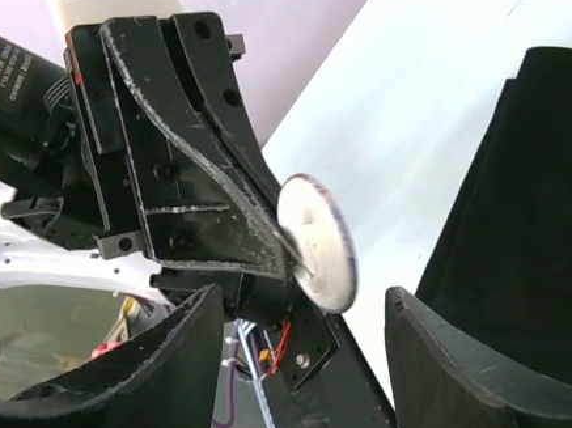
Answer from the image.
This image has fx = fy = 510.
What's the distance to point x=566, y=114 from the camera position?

366 mm from the camera.

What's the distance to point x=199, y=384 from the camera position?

106 mm from the camera.

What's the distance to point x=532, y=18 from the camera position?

445 mm from the camera.

